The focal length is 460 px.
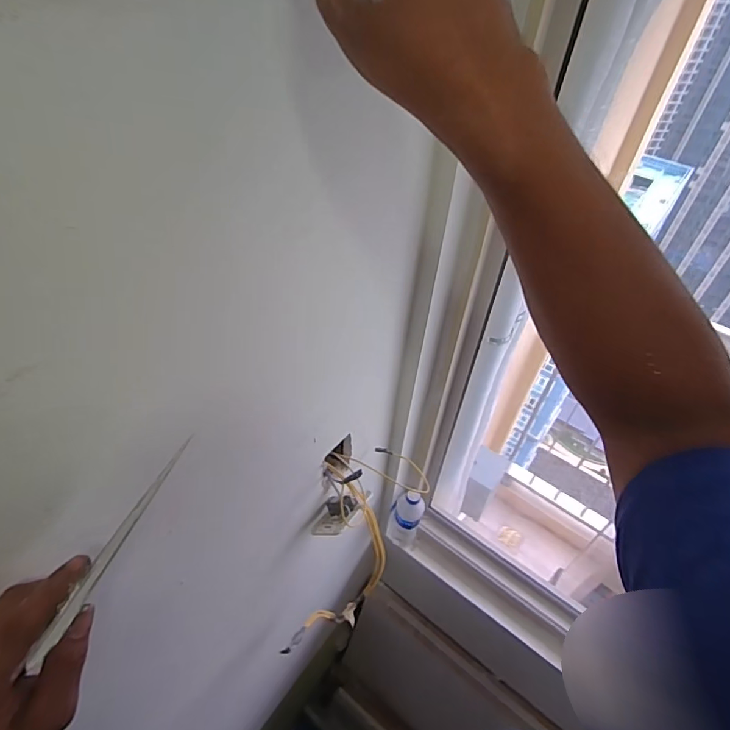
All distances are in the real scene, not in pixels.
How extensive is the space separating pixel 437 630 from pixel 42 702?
46.85 inches

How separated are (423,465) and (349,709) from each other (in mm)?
1050

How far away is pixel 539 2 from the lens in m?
0.410

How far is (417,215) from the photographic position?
510mm

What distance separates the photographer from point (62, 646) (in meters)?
0.283

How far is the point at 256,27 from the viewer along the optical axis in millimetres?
260

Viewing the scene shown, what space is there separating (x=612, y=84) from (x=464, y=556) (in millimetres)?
976

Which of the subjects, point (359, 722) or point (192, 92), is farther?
point (359, 722)

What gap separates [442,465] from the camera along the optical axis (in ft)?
3.323

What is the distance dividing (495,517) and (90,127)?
256.5 cm

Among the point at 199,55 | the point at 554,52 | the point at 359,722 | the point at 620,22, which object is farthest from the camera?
the point at 359,722

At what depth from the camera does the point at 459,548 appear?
1114 mm

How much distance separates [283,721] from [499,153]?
1.877m

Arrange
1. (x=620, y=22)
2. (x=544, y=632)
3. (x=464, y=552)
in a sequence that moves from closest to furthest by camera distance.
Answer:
(x=620, y=22) < (x=544, y=632) < (x=464, y=552)

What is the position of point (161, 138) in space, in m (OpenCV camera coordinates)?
(-0.121, -0.135, 0.273)

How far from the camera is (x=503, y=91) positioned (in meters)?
0.208

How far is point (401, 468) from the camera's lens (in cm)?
93.0

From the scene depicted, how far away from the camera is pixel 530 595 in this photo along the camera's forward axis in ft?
3.394

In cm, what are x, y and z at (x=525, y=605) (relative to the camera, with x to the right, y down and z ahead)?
(36.1, 54.0, 103.2)

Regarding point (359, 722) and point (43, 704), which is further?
point (359, 722)

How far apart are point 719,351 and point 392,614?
1.284 metres

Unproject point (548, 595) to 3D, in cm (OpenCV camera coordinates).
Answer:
(40.5, 50.9, 101.6)

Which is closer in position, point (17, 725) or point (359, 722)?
point (17, 725)
